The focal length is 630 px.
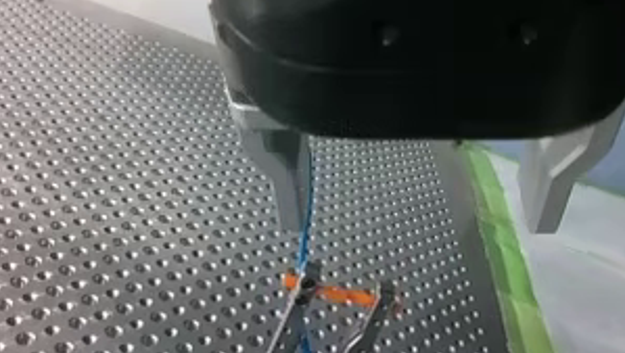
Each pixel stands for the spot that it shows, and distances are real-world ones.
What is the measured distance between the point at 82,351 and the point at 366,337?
8.22 inches

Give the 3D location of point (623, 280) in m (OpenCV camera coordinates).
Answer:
(0.339, 0.114, 0.666)

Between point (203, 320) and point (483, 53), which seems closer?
point (483, 53)

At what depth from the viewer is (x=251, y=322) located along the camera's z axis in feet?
1.354

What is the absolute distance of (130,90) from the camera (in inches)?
25.11

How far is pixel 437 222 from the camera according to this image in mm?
614

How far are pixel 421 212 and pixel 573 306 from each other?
167 mm

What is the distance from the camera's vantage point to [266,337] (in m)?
0.405

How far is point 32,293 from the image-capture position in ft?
1.244

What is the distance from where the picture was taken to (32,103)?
0.559m

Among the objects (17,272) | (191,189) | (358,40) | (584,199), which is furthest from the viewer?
(584,199)

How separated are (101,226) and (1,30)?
31.7 cm

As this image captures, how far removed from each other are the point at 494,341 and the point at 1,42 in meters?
0.525

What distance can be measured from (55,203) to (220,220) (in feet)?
0.380

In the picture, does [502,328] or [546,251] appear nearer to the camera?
[502,328]

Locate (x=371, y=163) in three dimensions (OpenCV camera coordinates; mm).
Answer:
(62, -13, 675)

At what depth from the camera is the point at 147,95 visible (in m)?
0.642

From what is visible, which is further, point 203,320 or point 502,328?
point 502,328

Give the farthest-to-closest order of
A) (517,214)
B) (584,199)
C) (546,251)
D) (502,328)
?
(584,199)
(517,214)
(546,251)
(502,328)

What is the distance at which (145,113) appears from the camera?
60.6 cm

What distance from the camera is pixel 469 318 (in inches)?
19.37

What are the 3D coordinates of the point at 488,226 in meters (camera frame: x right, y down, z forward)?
(0.180, 0.052, 0.640)

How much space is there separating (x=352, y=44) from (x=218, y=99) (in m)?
0.622
